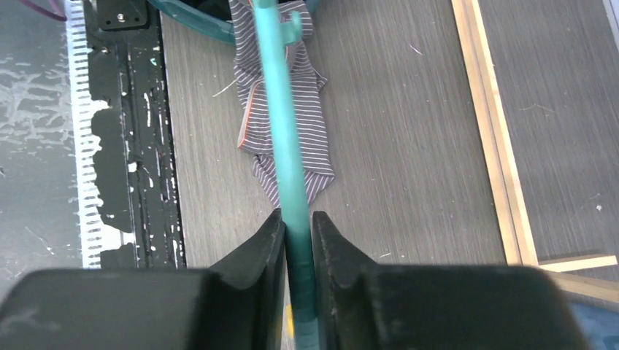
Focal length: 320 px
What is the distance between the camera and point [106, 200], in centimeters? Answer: 41.9
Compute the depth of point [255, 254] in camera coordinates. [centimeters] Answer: 9.1
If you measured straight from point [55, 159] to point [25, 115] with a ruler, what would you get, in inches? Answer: 3.0
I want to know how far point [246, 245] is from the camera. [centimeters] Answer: 9.6
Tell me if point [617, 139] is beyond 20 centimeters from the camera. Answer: Yes.
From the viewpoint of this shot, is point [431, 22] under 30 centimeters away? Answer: No.
